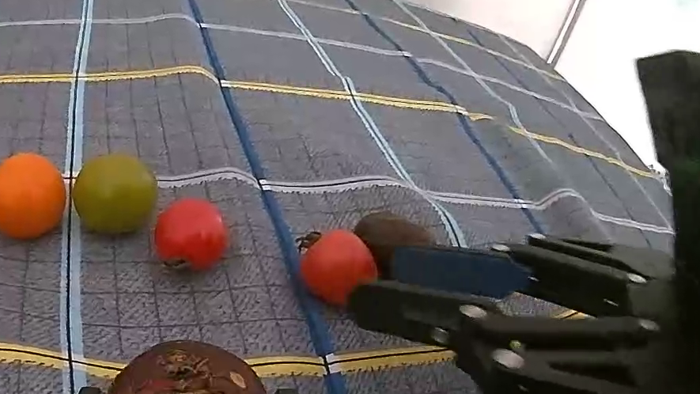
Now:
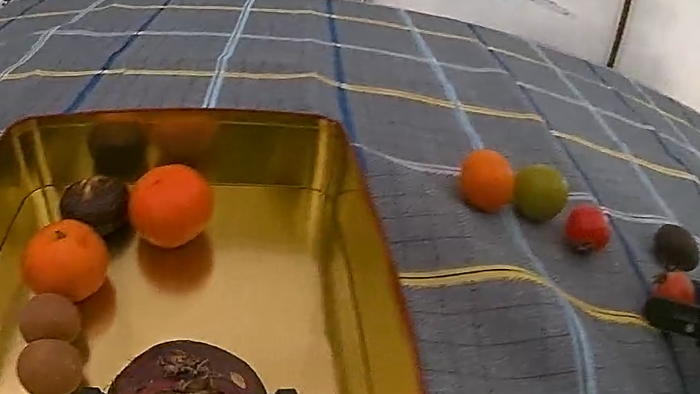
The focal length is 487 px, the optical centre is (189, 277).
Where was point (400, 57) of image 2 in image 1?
[43, 24]
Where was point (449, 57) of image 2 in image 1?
[114, 10]
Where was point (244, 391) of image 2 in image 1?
on the gripper
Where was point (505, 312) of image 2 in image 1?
out of view
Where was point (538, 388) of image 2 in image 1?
out of view
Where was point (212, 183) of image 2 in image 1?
out of view
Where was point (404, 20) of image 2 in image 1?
out of view
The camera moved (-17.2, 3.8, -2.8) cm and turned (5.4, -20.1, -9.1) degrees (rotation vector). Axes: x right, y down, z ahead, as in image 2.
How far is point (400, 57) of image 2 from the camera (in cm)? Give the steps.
Same point in image 1: (43, 24)
Lens distortion: too large to triangulate
Estimated depth ≈ 42.3 cm
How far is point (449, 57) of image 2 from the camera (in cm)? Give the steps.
Same point in image 1: (114, 10)
Lens distortion: too large to triangulate
Estimated depth ≈ 43.6 cm
